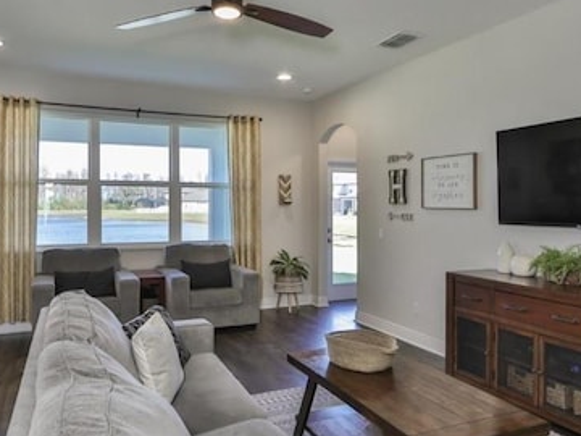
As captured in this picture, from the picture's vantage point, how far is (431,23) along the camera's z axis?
13.5ft

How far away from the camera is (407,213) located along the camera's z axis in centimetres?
538

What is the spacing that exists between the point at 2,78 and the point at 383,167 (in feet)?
14.0

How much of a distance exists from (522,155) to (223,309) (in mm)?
3314

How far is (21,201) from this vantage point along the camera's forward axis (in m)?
5.40

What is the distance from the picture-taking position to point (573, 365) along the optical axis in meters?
3.27

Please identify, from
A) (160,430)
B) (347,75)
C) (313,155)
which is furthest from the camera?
(313,155)

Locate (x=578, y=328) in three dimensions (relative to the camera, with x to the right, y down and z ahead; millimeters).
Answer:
(1690, 637, 3225)

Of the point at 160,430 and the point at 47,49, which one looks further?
the point at 47,49

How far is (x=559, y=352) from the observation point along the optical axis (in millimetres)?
3356

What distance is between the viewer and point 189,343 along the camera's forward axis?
127 inches

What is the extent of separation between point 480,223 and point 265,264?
3.13 metres

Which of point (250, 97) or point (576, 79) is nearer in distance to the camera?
point (576, 79)

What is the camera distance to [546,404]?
3.44 meters

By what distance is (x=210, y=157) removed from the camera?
21.7 feet

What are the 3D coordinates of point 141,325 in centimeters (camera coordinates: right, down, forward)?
(-75, 53, 262)

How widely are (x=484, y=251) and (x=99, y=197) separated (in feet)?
13.7

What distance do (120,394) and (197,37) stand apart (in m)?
3.62

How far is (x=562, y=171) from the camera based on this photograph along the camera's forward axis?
371 cm

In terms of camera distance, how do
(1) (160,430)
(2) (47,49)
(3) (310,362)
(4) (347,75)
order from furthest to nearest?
(4) (347,75), (2) (47,49), (3) (310,362), (1) (160,430)

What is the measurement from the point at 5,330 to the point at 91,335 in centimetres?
423

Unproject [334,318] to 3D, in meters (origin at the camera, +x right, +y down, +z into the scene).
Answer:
(0.52, 1.18, 6.36)

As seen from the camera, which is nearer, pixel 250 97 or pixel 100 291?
pixel 100 291
